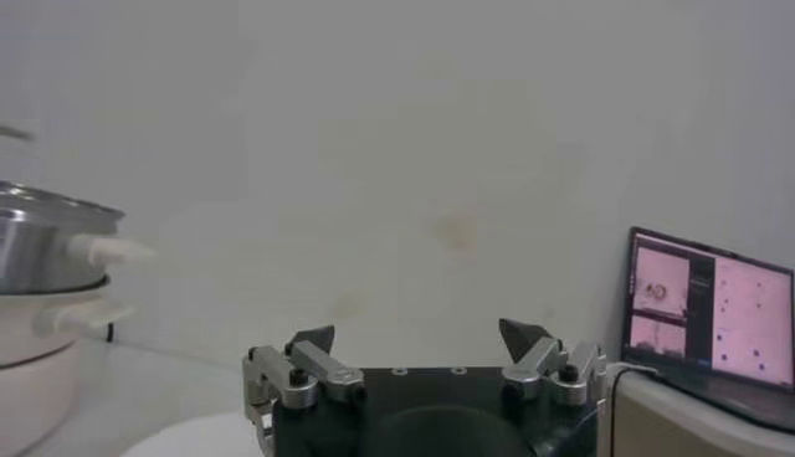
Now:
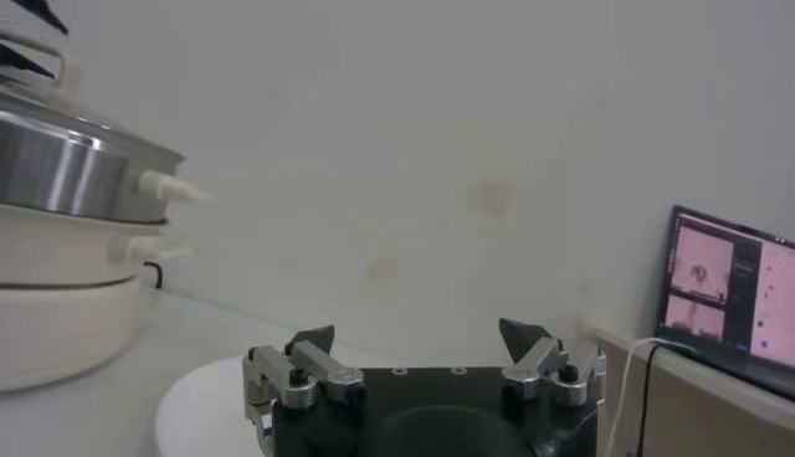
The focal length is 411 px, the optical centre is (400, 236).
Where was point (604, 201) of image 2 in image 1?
[564, 226]
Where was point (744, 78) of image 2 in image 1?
[686, 103]
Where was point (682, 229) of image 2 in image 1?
[640, 249]
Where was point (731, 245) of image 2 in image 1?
[687, 262]
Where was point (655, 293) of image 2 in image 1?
[619, 315]
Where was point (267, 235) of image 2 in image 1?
[226, 278]
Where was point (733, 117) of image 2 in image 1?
[679, 139]
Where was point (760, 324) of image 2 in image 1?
[719, 338]
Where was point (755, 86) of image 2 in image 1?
[697, 109]
